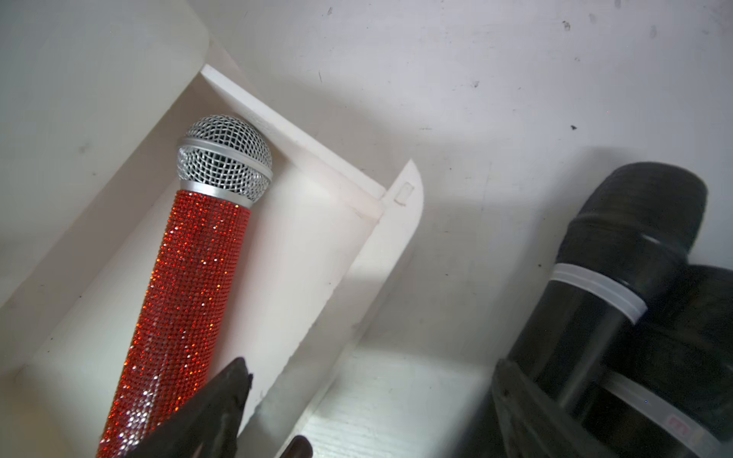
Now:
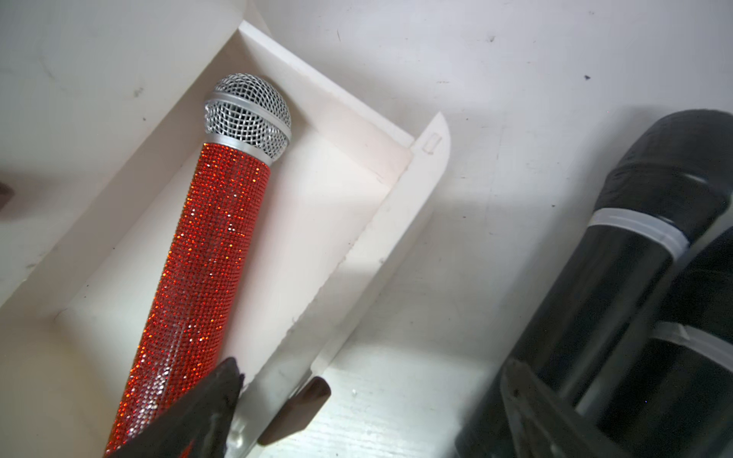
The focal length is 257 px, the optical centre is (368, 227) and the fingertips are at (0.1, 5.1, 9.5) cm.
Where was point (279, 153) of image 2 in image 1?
[260, 194]
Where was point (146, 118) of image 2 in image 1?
[97, 173]
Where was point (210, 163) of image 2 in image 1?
[186, 213]
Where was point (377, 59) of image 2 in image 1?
[360, 100]
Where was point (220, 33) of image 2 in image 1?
[181, 77]
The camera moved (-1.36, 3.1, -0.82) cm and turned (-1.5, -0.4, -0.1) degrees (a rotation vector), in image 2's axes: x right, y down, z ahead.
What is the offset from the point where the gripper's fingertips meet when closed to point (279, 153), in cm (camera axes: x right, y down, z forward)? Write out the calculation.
Match in image 1: (260, 194)
Lens distortion: small, but non-square pixels can throw off triangulation
Estimated depth ≈ 16.9 cm
Right of the camera ≈ -5.9 cm
Down from the camera ≈ -4.5 cm
Offset = (right, down, depth) - fingertips = (-5.9, -4.5, 16.9) - (0.1, 5.1, 9.5) = (-6.0, -9.6, 7.4) cm
Between the fingers? no
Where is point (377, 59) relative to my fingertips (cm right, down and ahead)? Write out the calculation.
Match in image 1: (360, 100)
Lens distortion: small, but non-square pixels can throw off triangulation
Estimated depth ≈ 20.1 cm
Right of the camera ≈ 0.7 cm
Down from the camera ≈ -12.2 cm
Offset = (right, down, depth) - fingertips = (0.7, -12.2, 20.1) - (0.1, 5.1, 9.5) = (0.6, -17.3, 10.6) cm
Between the fingers? no
